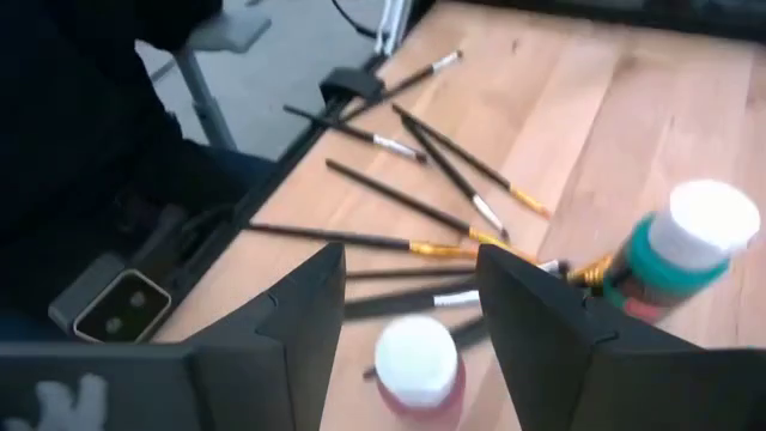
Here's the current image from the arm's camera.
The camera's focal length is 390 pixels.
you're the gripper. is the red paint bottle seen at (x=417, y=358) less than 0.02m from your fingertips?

no

